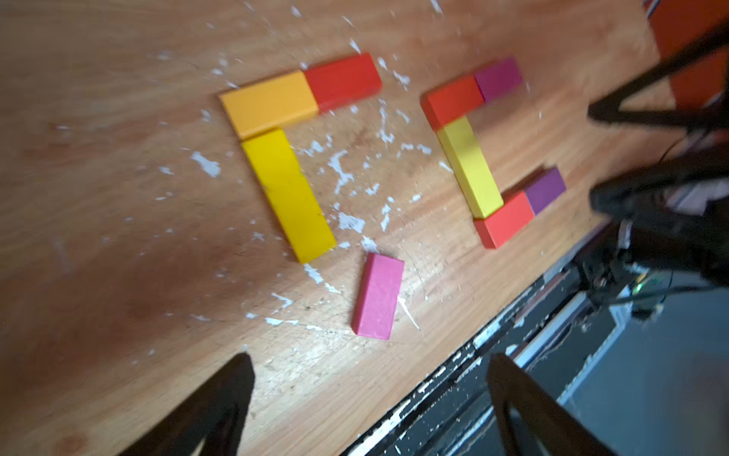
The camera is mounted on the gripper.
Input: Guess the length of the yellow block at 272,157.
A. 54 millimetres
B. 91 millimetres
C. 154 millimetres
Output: B
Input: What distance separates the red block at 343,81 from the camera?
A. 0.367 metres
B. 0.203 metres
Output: B
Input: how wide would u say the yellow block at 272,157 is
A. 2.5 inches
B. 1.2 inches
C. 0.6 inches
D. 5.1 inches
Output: B
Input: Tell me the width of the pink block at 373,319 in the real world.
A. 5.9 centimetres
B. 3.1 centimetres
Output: B
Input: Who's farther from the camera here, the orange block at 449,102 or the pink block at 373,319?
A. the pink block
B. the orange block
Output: B
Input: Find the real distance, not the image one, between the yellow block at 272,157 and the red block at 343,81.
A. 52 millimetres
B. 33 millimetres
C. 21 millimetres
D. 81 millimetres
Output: D
